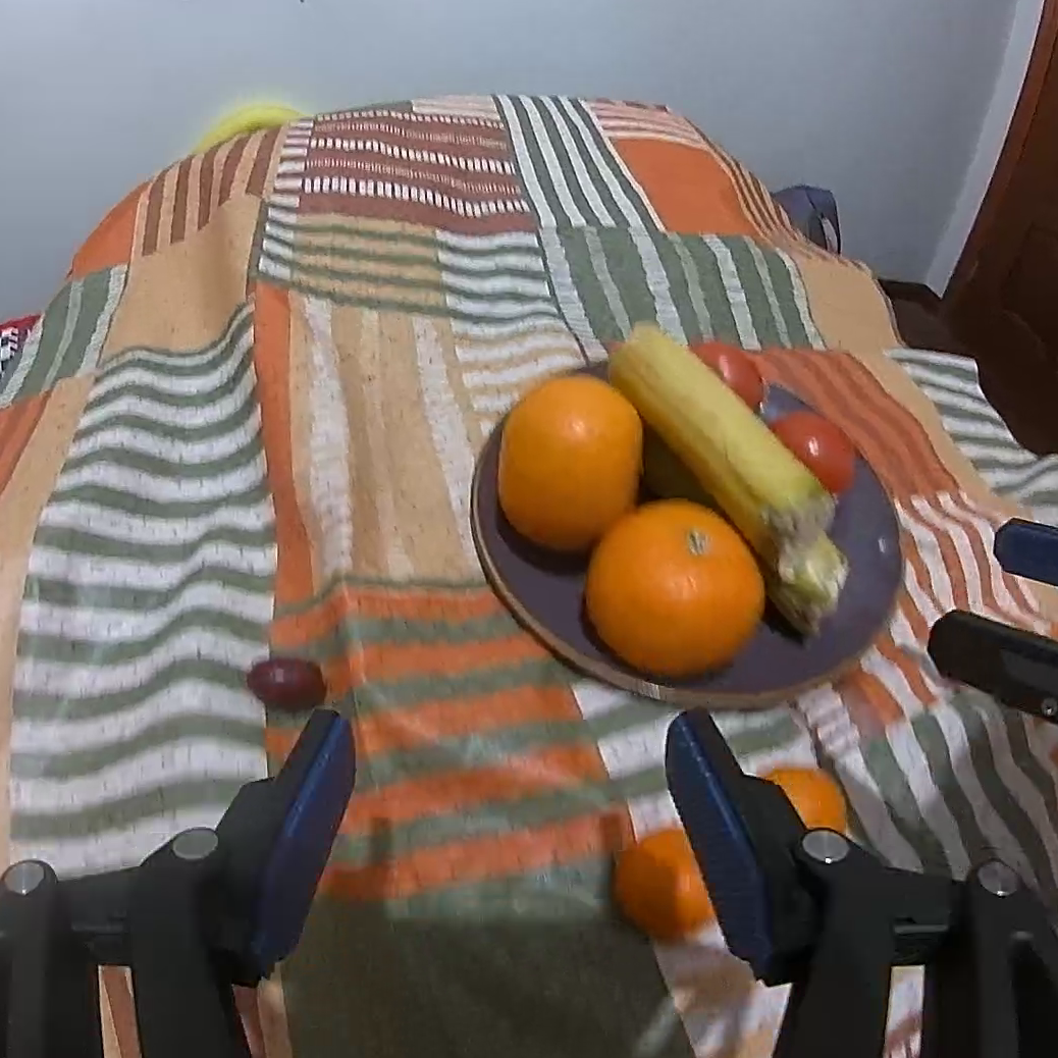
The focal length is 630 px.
**If the photo were cut along a vertical line running between the small orange at (571, 444) and the tomato at (808, 435), which piece would hold the small orange at (571, 444), the left or right one?**
Left.

**For a person facing the camera, which one is on their right, the small orange at (571, 444) or the tomato at (808, 435)?**
The small orange.

